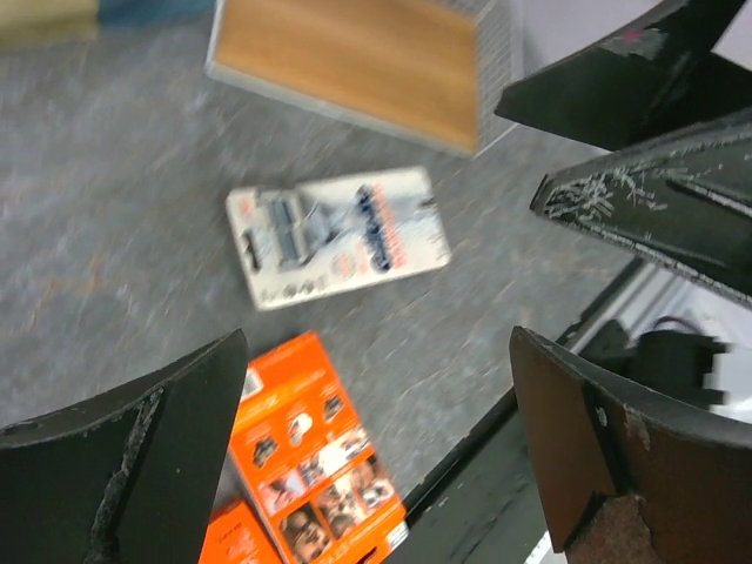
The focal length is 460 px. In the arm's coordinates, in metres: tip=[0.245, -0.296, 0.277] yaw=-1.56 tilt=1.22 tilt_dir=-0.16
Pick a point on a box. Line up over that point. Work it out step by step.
Box: at (311, 470)
Going straight down, the gripper lands at: (244, 393)
Gap right in the picture ≈ 0.052 m
Gap up in the picture ≈ -0.059 m
Picture right, in the arm's axes = (cos(yaw), sin(yaw)) = (cos(-1.56), sin(-1.56)) = (0.011, -1.000)
Picture up, in the arm's axes = (-sin(yaw), cos(yaw)) = (1.000, 0.011)
Move = gap right · picture right + gap up · picture up = 0.052 · (0.011, -1.000) + (-0.059) · (1.000, 0.011) = (-0.058, -0.053) m
New position = tip + move = (0.245, -0.296) + (-0.058, -0.053) = (0.187, -0.349) m
Length of the move = √((-0.058)² + (-0.053)²) = 0.079 m
Already lined up (within 0.02 m)? 0.079 ≥ 0.02, so no
